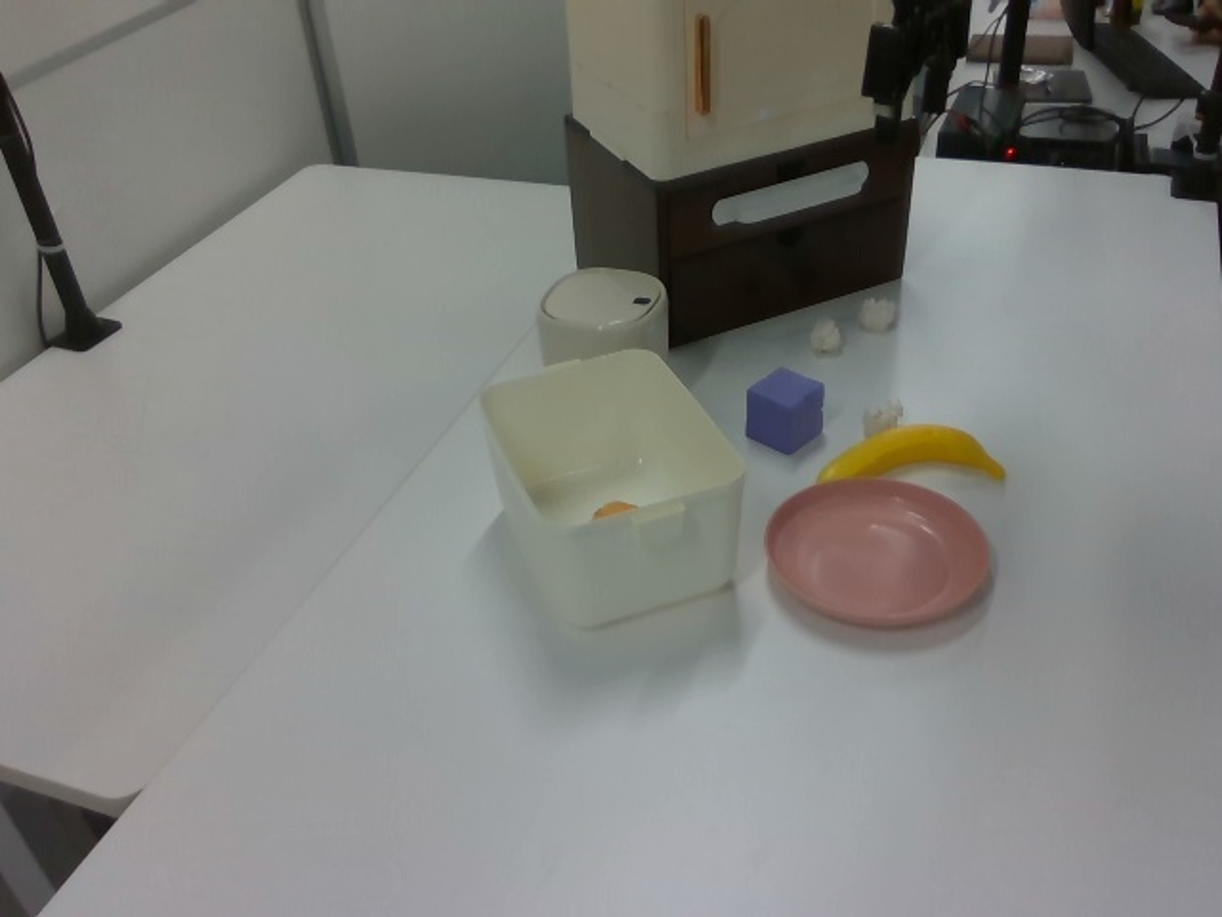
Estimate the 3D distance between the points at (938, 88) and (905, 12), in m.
0.12
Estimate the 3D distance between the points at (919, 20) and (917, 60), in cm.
3.2
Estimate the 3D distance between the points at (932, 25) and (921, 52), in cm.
3.2
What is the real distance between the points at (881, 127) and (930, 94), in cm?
10.0
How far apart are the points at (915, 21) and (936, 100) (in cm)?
11.9
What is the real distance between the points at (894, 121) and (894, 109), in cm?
1.0
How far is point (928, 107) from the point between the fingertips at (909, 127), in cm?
4.4
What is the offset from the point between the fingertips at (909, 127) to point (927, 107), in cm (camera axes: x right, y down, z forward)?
2.3, -2.6, 2.8
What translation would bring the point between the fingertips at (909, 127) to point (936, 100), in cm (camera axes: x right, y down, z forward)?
2.9, -3.0, 1.8
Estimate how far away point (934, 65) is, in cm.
106.6
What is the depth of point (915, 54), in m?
0.99
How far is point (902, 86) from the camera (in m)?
0.99
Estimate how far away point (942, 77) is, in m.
1.06
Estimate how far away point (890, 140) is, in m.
1.02
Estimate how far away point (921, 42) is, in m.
0.99
